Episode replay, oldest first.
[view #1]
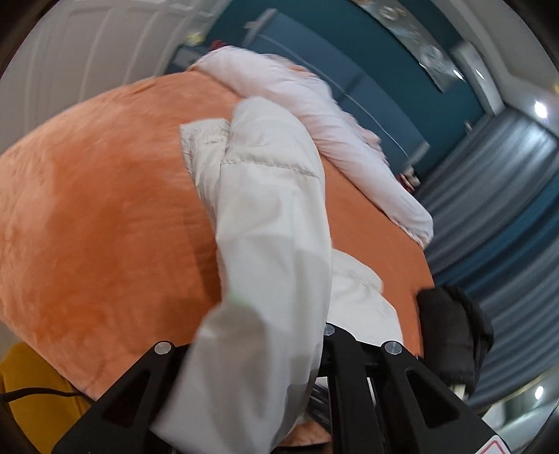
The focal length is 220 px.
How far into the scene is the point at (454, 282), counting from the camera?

1.24 m

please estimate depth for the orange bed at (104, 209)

0.23 m

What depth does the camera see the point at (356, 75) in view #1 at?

1.36 m

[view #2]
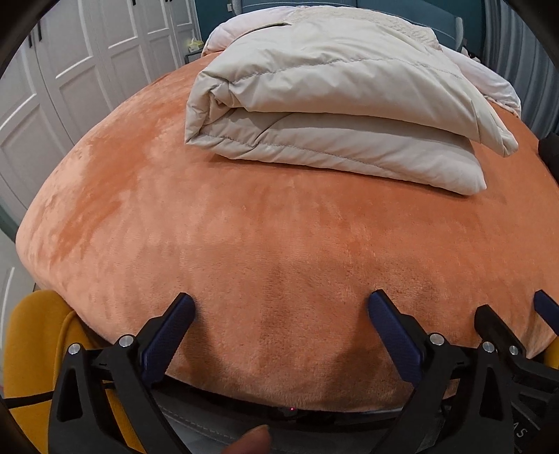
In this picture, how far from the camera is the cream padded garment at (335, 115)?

0.12 m

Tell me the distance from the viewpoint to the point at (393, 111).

0.09 m

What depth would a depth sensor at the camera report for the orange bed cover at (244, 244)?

0.12 m

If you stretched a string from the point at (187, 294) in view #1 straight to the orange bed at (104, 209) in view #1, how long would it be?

0.18 m

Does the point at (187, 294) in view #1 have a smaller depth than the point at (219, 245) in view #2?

no

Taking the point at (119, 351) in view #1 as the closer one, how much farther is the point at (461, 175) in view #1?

1.35 m

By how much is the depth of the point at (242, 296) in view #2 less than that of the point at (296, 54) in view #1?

1.16 m

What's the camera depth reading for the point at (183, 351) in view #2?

0.09 m

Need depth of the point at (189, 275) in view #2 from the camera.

0.11 m

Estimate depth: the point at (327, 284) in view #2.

0.10 m

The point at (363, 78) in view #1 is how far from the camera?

1.37 m

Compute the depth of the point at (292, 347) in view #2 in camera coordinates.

0.09 m

